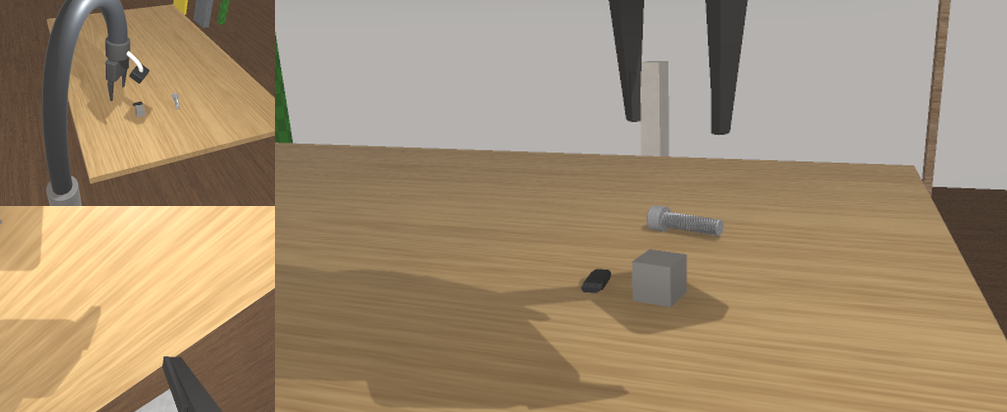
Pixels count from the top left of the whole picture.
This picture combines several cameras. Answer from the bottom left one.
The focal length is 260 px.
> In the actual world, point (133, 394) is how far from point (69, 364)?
It comes to 134.7 centimeters.
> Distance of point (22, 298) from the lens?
The depth is 24.1 centimeters.
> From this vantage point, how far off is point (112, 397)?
It's 31.6 centimeters away.
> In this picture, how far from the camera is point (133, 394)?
155.5 centimeters or so.
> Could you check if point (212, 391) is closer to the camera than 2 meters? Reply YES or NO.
YES
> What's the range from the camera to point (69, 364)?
That's 28.5 centimeters.
